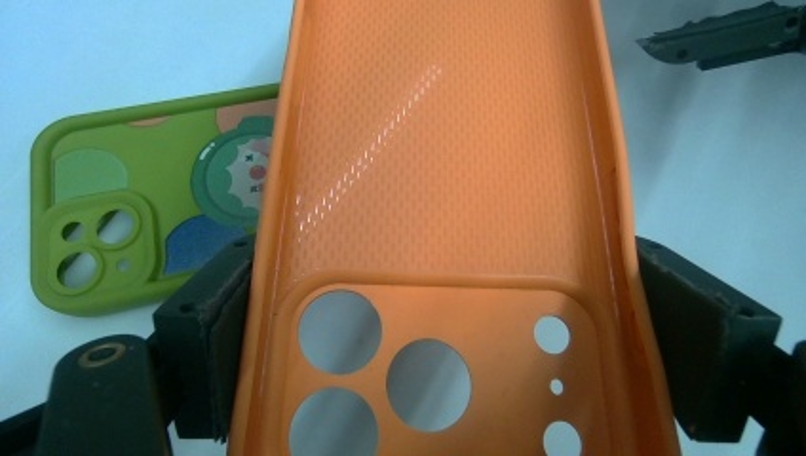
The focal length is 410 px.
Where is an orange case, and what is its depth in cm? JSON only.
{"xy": [449, 211], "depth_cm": 8.5}
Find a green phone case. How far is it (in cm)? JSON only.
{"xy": [149, 171], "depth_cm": 15.0}
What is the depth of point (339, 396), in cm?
14.0
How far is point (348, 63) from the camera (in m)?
0.096
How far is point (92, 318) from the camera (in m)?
0.143
